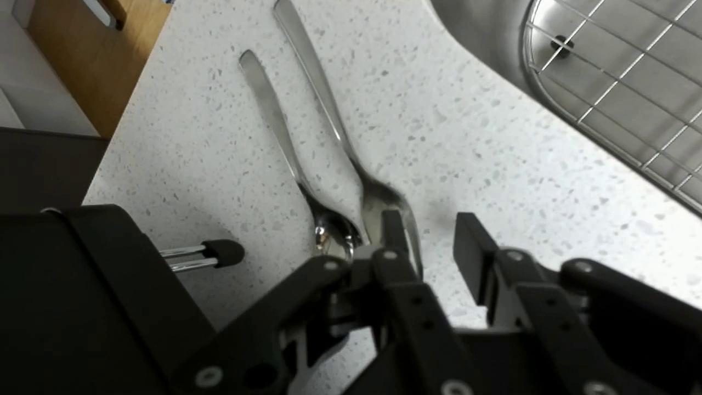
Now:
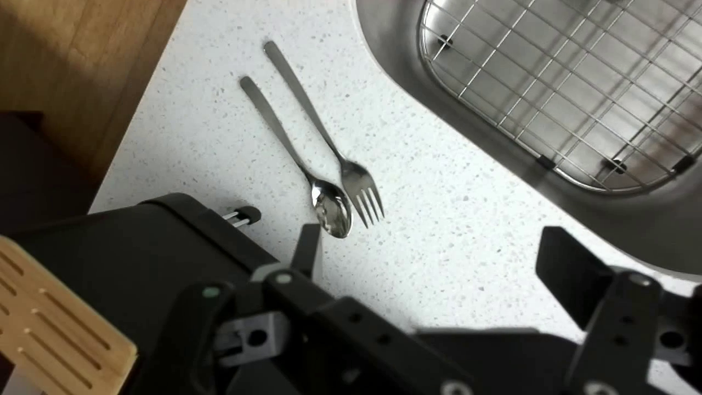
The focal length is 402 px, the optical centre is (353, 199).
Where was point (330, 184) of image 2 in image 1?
[342, 216]
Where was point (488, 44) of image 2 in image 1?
[632, 46]
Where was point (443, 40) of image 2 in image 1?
[559, 43]
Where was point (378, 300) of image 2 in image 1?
out of view
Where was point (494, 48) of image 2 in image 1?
[643, 52]
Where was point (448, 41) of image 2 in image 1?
[566, 43]
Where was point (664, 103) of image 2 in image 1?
out of view
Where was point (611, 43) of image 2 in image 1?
out of view
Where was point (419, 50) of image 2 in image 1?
[521, 57]
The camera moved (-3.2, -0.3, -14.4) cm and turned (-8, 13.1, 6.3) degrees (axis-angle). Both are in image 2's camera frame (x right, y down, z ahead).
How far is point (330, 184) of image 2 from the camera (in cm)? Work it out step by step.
Match in image 1: (342, 216)
Lens distortion: small
Corrected for the turn = (342, 216) rotated by (8, -13.1, -6.3) degrees = (246, 166)
Disparity in x = 246 - 330 = -84 px
Pixels from centre = 246 - 353 = -107 px
Depth = (focal length * move right - pixels from centre * move ahead) / disparity = (402 * (-3.2) - (-107) * (-14.4)) / (-84) = (-1286.4 - 1540.8) / (-84) = -2827.2 / (-84) = 33.7 cm
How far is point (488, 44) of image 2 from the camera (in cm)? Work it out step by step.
Match in image 1: (632, 46)
Lens distortion: small
Corrected for the turn = (632, 46) rotated by (8, -13.1, -6.3) degrees = (506, -24)
Disparity in y = -24 - 44 = -68 px
Pixels from centre = -24 - 199 = -223 px
Depth = (focal length * move down - pixels from centre * move ahead) / disparity = (402 * (-0.3) - (-223) * (-14.4)) / (-68) = (-120.6 - 3211.2) / (-68) = -3331.8 / (-68) = 49.0 cm
